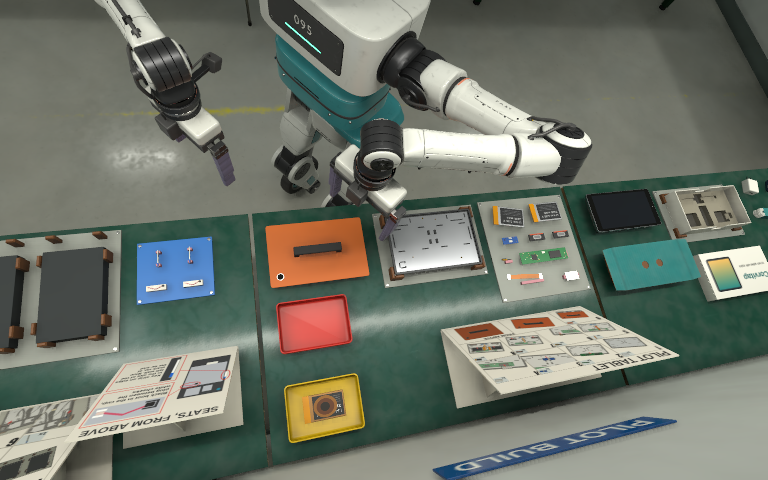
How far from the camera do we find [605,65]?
2.678 meters

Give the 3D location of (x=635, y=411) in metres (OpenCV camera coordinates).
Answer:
(0.494, 0.337, 0.796)

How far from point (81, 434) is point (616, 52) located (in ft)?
10.919

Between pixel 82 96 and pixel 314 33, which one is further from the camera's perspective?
pixel 82 96

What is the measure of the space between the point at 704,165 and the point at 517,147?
267.1 centimetres

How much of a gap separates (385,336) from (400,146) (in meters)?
0.579

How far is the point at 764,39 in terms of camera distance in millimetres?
2862

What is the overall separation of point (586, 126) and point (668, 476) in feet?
7.943

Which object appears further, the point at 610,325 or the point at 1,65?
the point at 1,65

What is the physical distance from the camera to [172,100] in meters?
0.620

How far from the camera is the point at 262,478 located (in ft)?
2.648

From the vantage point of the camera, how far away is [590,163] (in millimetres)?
2386

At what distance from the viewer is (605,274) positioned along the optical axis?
1.201 m

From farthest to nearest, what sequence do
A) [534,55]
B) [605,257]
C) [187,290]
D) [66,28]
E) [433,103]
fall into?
1. [534,55]
2. [66,28]
3. [605,257]
4. [187,290]
5. [433,103]

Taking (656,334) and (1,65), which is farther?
(1,65)

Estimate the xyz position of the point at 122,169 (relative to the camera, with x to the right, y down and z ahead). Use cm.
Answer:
(-120.4, -32.4, 186.7)

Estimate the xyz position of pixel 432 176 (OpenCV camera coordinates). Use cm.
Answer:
(25.8, -33.8, 215.9)

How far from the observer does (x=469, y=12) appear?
2.606m

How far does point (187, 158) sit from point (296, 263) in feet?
4.121

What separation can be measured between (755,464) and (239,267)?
97.0cm

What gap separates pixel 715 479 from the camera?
1.371 feet

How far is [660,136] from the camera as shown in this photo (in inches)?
100.80

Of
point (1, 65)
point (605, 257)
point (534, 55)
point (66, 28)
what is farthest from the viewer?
point (534, 55)
